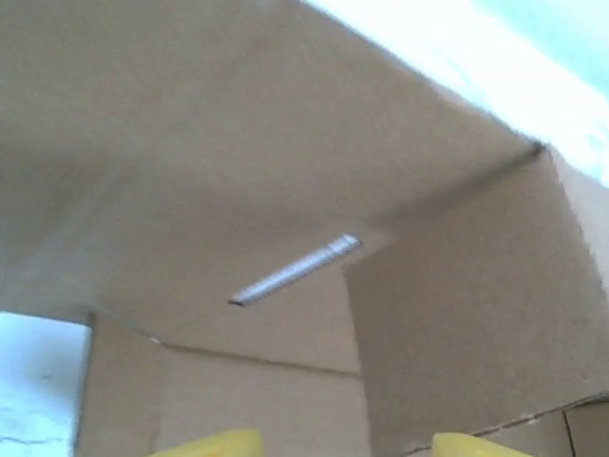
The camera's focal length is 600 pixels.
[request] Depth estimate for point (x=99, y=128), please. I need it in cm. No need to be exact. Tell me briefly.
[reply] Relative to the camera, point (x=99, y=128) sits at a depth of 10 centimetres.
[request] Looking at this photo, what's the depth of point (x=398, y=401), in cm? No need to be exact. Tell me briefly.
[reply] In this image, the depth of point (x=398, y=401) is roughly 12 centimetres.
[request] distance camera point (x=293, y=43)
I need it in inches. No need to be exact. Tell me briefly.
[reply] The distance between the lens and point (x=293, y=43) is 3 inches.
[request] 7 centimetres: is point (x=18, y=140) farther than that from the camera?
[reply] Yep.
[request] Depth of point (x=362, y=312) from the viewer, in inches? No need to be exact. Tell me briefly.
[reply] Point (x=362, y=312) lies at roughly 5 inches from the camera.
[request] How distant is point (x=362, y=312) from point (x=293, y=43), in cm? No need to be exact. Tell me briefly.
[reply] The distance separating point (x=293, y=43) and point (x=362, y=312) is roughly 7 centimetres.
